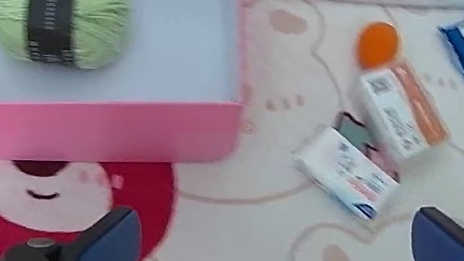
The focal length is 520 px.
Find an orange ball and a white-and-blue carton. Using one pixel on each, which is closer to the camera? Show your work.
Orange ball: at (378, 45), depth ≈ 47.1 cm
White-and-blue carton: at (346, 176), depth ≈ 41.5 cm
Depths: 41.5 < 47.1
Answer: white-and-blue carton
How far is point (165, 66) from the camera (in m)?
0.456
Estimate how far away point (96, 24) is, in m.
0.409
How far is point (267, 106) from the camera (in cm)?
45.8
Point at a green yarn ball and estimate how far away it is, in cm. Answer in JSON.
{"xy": [61, 20], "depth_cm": 39.3}
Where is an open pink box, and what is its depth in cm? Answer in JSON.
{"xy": [56, 124], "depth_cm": 33.6}
